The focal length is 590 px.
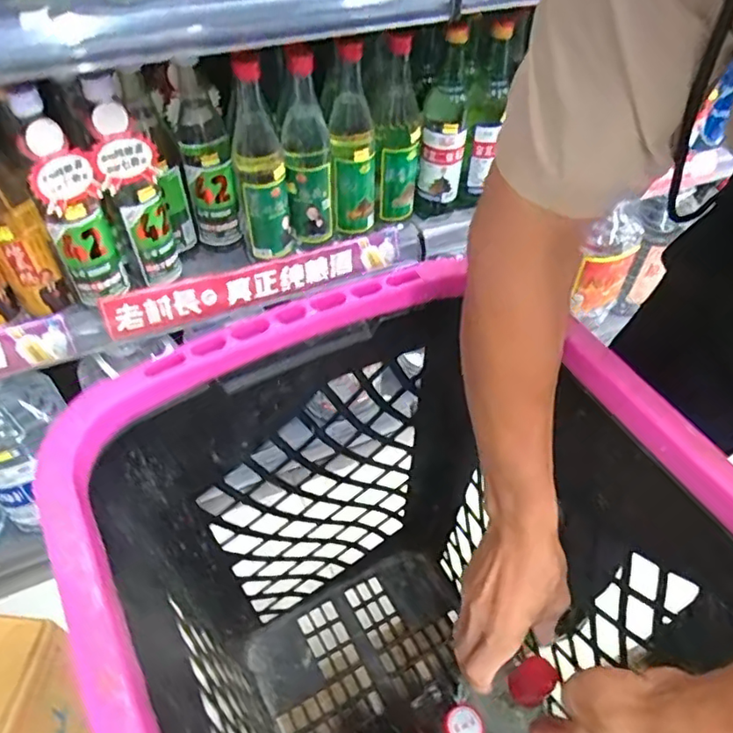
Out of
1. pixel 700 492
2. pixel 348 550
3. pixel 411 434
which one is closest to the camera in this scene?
pixel 700 492

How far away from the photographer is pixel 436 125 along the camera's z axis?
2.658 ft

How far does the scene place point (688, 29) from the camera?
24.1 cm

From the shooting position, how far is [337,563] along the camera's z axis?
27.86 inches

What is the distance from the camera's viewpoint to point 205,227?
0.808m

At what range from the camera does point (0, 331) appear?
0.706 meters

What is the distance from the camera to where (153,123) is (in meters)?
0.725

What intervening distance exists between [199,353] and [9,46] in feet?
1.081

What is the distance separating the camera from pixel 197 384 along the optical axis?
415 mm

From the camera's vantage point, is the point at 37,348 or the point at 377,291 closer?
the point at 377,291

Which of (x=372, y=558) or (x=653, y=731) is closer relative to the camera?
(x=653, y=731)

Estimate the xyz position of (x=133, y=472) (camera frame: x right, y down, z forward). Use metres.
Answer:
(-0.167, 0.077, 0.424)

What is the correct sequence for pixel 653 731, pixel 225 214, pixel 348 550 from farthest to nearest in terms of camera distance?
pixel 225 214 > pixel 348 550 > pixel 653 731

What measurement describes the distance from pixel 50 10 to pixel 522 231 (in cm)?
45.6

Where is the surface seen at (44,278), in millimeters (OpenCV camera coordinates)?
(-375, -102, 694)

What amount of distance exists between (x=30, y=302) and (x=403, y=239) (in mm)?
500

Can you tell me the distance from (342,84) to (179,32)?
20.7 cm

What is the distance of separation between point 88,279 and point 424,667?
0.618 metres

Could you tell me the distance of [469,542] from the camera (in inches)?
26.21

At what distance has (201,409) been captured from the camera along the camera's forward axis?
43.2 cm

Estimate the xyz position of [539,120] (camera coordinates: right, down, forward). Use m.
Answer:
(0.085, -0.121, 0.290)

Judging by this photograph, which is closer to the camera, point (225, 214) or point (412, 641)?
point (412, 641)

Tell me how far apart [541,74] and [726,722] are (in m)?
0.332
